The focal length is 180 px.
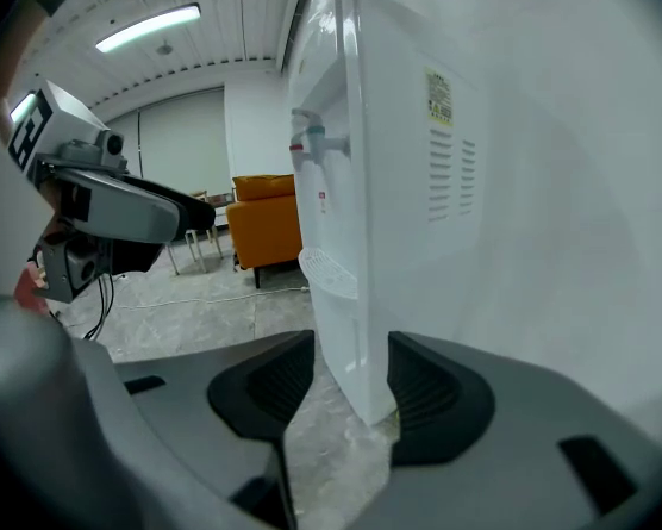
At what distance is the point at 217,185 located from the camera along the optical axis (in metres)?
2.668

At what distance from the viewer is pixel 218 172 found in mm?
2595

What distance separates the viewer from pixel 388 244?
0.183 metres

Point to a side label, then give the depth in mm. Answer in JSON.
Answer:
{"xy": [441, 95], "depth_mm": 136}

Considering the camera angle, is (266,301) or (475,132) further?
(266,301)

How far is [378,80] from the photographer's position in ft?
0.364

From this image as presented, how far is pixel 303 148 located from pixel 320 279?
234 millimetres

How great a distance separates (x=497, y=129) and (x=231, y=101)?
12.070ft

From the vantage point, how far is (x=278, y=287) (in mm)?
1129

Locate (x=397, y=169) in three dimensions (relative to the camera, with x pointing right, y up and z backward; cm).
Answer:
(6.4, 9.4, -15.5)

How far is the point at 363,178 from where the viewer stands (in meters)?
0.150

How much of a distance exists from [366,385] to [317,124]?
0.404 m

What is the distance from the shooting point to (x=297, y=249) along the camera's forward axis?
1121mm

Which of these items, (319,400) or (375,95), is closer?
(375,95)

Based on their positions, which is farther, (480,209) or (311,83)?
(480,209)

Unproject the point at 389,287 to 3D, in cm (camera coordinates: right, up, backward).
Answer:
(7.0, -2.8, -20.8)

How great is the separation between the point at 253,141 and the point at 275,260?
2.554 meters

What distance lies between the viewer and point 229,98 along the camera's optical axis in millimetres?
2083
